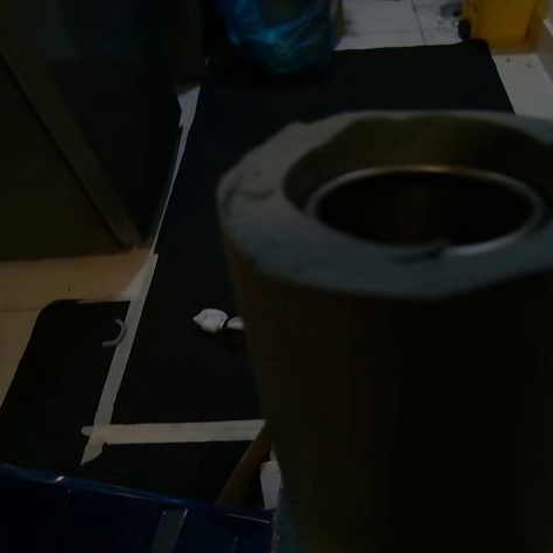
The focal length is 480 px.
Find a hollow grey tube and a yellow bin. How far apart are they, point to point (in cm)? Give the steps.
Hollow grey tube: at (435, 264), depth ~ 6.1 cm
Yellow bin: at (499, 22), depth ~ 152.4 cm
Gap in the image plane ~ 96.1 cm
Depth gap = 152.4 - 6.1 = 146.3 cm
Straight-line distance = sqrt(gap in the image plane**2 + depth gap**2) = sqrt(96.1**2 + 146.3**2) = 175.0 cm
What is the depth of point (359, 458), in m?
0.07
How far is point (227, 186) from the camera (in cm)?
7.6
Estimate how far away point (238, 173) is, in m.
0.08
